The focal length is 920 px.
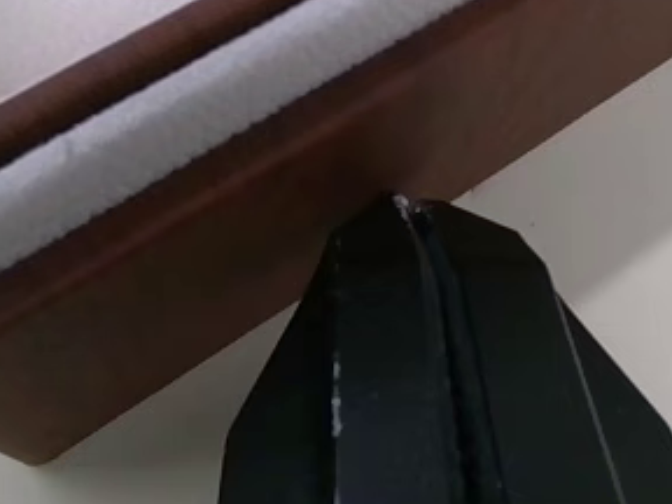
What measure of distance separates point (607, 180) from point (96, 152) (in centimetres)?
8.3

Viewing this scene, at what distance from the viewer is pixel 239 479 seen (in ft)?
0.219

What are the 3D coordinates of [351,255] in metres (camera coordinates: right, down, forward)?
(0.001, 0.000, 0.078)

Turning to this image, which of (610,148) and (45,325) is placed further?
(610,148)

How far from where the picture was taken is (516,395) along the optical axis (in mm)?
65

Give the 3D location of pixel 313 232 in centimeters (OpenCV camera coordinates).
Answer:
(-0.2, -0.2, 9.1)

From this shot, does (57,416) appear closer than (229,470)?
No

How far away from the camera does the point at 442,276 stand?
7.7cm

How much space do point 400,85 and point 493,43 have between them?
11 mm

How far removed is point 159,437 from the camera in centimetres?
11.2

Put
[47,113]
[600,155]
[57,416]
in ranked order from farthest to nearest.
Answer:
[600,155], [57,416], [47,113]

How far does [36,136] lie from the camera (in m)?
0.064

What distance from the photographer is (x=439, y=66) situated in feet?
0.245

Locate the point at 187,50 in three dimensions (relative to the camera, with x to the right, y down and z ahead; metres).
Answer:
(-0.011, -0.015, 0.065)

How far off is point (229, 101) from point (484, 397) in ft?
0.090

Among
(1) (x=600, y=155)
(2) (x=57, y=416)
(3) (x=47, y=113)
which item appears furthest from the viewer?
(1) (x=600, y=155)

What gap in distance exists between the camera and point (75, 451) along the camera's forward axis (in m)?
0.112

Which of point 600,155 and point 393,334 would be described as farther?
point 600,155

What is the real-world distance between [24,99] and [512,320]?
0.040 meters

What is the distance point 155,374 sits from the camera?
10.4cm

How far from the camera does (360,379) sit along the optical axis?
0.066 m
